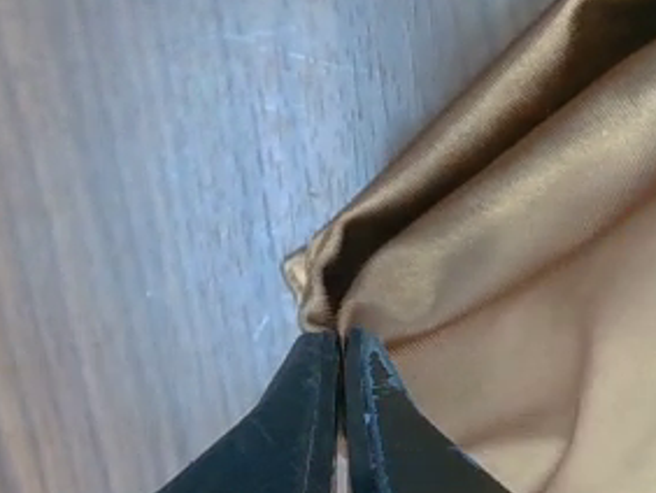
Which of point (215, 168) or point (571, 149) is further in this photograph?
point (215, 168)

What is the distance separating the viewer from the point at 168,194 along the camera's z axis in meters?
0.203

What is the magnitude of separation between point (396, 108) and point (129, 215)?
0.065m

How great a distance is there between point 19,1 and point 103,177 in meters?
0.041

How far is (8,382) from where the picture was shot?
0.735 feet

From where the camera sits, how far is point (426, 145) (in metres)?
0.187

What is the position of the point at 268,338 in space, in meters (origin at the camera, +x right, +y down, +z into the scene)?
(-0.013, 0.021, 0.210)

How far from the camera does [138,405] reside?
22.0cm

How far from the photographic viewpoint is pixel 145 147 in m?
0.201

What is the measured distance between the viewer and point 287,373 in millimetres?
124

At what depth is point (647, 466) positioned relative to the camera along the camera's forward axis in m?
0.203

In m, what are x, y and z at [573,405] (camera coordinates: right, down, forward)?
(0.054, 0.035, 0.201)

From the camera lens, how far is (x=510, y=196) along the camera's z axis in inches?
7.13

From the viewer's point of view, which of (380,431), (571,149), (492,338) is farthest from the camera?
(492,338)

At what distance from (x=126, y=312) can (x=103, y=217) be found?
0.023 meters

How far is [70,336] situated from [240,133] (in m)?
0.065

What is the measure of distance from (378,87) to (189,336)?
0.237 feet

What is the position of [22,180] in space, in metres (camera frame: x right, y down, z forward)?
(-0.069, -0.015, 0.208)

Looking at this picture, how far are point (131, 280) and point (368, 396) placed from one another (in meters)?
0.110

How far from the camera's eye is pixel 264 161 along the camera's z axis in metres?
0.198

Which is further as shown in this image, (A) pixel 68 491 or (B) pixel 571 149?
(A) pixel 68 491

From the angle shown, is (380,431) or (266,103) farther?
(266,103)

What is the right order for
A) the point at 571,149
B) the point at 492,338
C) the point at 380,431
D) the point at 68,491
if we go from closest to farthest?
the point at 380,431
the point at 571,149
the point at 492,338
the point at 68,491
